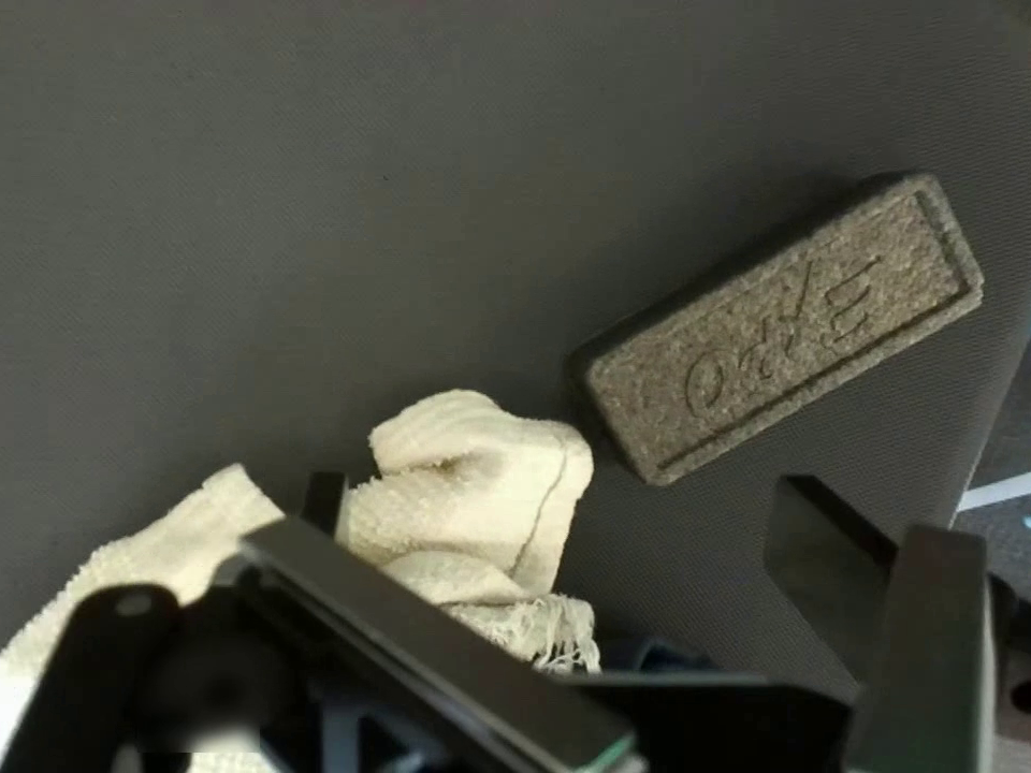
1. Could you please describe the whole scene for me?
A brownish rectangular block with engraved markings and a crumpled cream cloth with a frayed edge lie on a dark, textured surface. Dark gripper parts reach in along the bottom of the view, partly covering the cloth. A bit of the background shows past the surface's edge on the right.
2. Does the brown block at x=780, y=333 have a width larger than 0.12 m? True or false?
false
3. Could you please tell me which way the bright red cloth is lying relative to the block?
The cloth is cream, not red; it's to the block's lower left.
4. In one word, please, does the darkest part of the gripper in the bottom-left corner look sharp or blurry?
Blurry
